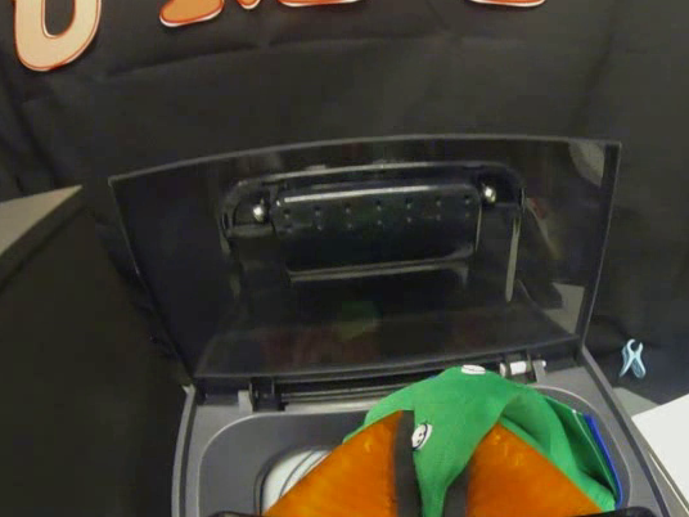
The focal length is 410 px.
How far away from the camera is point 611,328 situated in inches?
41.46

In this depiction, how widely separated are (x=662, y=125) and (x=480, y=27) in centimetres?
48.0

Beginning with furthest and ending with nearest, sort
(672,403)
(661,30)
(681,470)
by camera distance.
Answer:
(661,30) → (672,403) → (681,470)

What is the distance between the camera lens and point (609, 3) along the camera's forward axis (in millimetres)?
545

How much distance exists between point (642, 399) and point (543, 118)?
1.173 m

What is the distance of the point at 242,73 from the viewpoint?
67.3 cm

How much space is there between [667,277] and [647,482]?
35.90 inches

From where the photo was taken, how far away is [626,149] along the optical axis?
2.362ft

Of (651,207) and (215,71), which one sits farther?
(651,207)

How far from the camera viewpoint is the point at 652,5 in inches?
20.08

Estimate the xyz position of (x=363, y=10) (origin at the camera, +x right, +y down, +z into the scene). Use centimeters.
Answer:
(0.6, -49.7, 60.8)

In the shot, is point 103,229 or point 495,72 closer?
point 495,72

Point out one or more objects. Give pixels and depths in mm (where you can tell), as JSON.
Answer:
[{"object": "pale clip", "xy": [630, 359], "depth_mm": 1078}, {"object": "washing machine", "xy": [220, 466]}, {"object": "green garment", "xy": [467, 409]}]

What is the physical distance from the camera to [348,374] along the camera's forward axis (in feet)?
1.227

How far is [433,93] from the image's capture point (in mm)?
696

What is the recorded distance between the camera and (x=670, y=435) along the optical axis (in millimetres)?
319

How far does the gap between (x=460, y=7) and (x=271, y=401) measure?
0.760m

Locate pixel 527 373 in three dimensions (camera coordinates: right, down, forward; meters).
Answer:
(0.174, 0.134, 0.365)
